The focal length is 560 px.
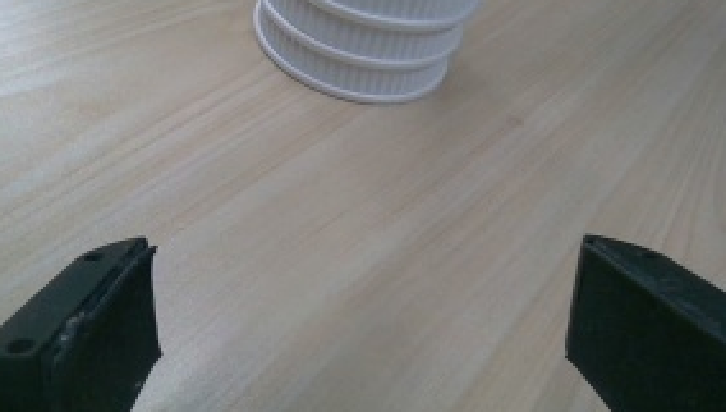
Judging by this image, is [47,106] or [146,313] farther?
[47,106]

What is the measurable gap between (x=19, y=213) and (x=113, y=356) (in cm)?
8.6

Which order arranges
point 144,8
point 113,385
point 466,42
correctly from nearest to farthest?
point 113,385
point 144,8
point 466,42

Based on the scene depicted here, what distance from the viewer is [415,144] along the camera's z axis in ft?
0.644

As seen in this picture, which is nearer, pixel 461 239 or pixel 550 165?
pixel 461 239

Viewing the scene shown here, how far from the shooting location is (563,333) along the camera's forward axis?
16.1cm

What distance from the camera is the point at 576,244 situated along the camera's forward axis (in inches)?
7.33

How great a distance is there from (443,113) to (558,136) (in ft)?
0.153

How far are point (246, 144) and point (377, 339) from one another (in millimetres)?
74

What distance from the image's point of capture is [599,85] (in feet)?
0.834

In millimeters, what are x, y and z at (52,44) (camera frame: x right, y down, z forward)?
(-104, -54, 178)

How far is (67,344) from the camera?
6.0 centimetres

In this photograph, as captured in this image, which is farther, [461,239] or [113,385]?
[461,239]

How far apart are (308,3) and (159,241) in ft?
0.298

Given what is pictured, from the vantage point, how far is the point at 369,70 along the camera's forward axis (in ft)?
0.631

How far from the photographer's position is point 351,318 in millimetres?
145

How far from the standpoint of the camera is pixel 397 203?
0.176 m

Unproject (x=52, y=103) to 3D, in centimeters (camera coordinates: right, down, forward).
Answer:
(-9.5, -3.1, 16.2)

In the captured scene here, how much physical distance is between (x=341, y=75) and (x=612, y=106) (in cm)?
12.4

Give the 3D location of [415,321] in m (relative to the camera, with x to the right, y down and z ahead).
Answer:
(0.014, 0.031, 0.150)

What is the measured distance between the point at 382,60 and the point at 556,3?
0.148m

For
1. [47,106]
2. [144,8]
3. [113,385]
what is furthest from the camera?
[144,8]

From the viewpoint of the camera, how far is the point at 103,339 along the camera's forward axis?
2.74 inches
